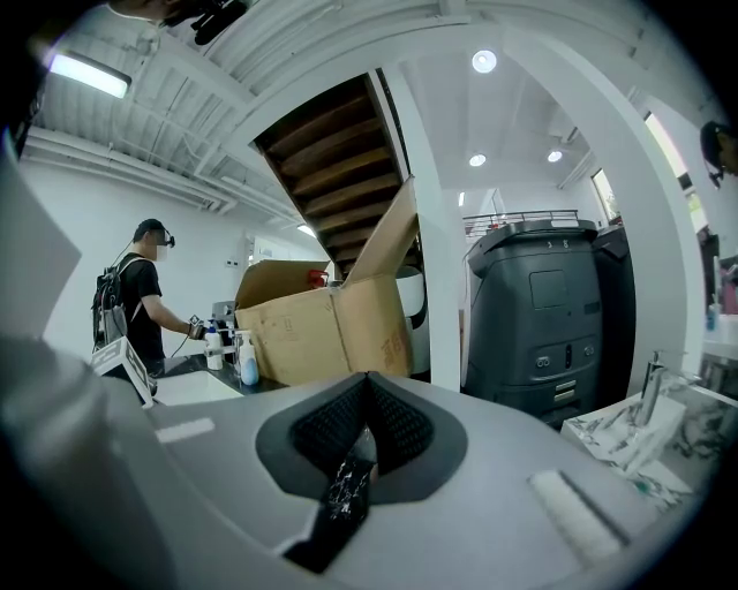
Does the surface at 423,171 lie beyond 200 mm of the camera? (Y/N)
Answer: Y.
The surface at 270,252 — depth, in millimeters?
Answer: 2826 mm.
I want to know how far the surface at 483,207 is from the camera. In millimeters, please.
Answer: 4703 mm.
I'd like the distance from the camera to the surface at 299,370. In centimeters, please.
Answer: 43.3 cm.
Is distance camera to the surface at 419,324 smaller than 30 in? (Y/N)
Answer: N.
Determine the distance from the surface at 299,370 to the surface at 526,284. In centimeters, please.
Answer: 76.1 cm.
